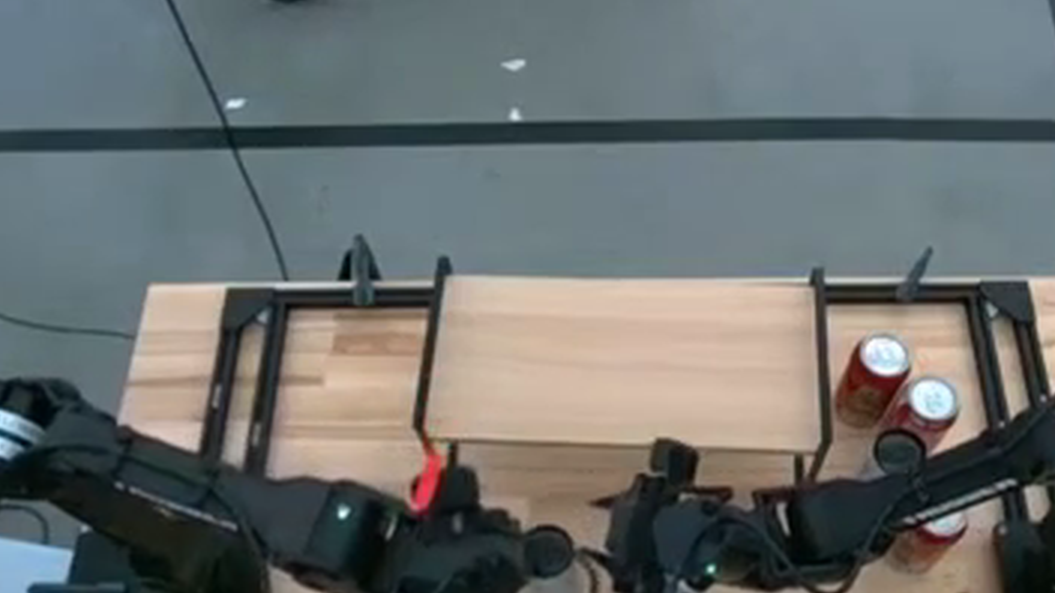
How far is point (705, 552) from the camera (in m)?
0.728
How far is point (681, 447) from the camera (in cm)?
86.7
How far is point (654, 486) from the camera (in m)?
0.864
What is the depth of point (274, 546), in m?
0.659
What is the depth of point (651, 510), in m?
0.808
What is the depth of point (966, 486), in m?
0.700
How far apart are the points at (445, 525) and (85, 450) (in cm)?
29.3
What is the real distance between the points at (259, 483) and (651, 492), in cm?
34.4
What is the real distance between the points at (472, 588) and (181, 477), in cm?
21.4
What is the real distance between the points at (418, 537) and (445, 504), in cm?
12.6
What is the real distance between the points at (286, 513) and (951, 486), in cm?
48.1
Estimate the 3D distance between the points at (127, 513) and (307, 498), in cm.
24.6
